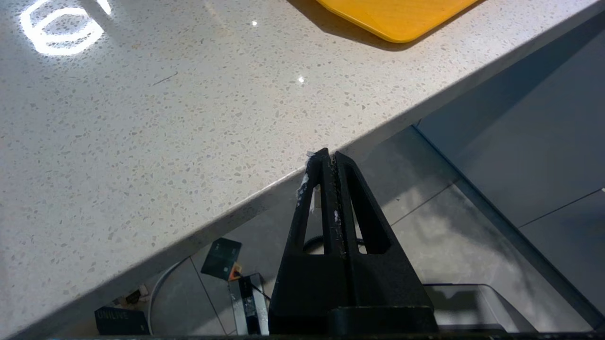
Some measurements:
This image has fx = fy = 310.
At what distance from the camera does the spot at pixel (437, 69) appear, in centimeters? Leave out the unit.
30.4
What's the range from the camera to the spot at pixel (426, 250), in centimeters? Leave out the unit.
106.6
So how far away from us is the spot at pixel (213, 303) in this picture, in centimeters? Leave out the unit.
101.5
If you measured straight from the spot at pixel (522, 152) to the spot at pixel (286, 131) with a ruler, what would you get, in centimeters? Leave out the unit.
84.3
Depth of the spot at pixel (240, 234) from the viewer, in centimeters? Leave out the unit.
112.9
